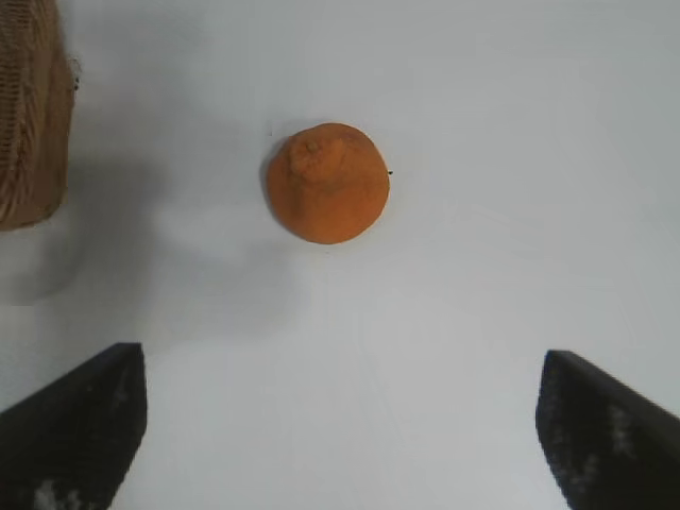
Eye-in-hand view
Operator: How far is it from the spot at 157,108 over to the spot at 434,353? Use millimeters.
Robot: 245 mm
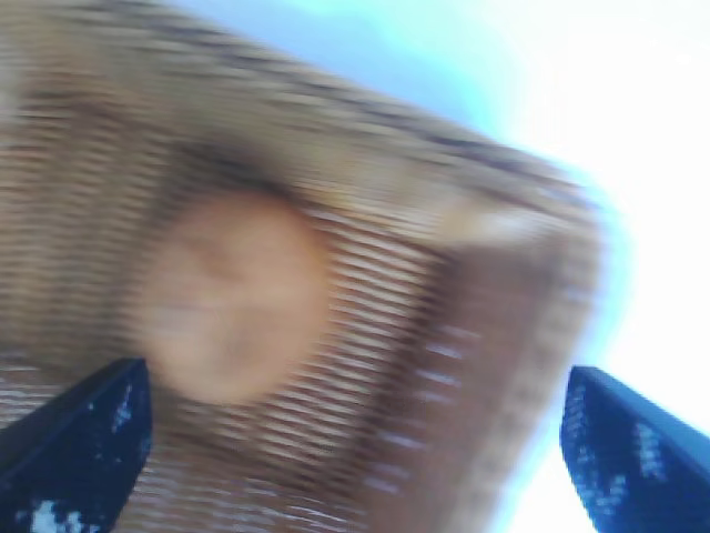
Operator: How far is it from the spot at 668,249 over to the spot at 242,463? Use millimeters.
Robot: 216 mm
